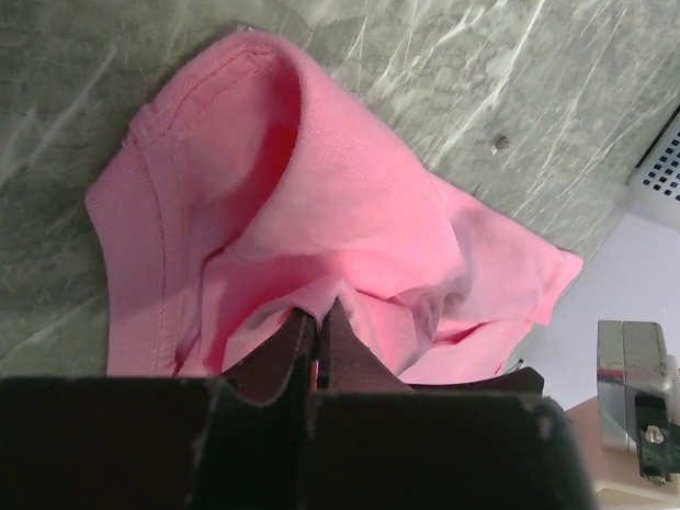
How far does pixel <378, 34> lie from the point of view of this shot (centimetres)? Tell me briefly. The distance between the lens and pixel <378, 34> is 14.3 cm.
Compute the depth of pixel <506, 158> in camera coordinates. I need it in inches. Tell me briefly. In this image, the depth of pixel <506, 158> is roughly 10.5 in.
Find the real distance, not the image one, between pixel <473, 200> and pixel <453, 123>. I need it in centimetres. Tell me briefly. Measured in 3D, the distance from pixel <473, 200> to pixel <453, 123> is 6.4 cm.
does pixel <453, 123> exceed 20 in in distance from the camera no
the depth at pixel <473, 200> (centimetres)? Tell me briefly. In this image, the depth of pixel <473, 200> is roughly 25.5 cm.
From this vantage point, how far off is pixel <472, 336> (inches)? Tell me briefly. The z-distance from the camera to pixel <472, 336> is 16.1 in.
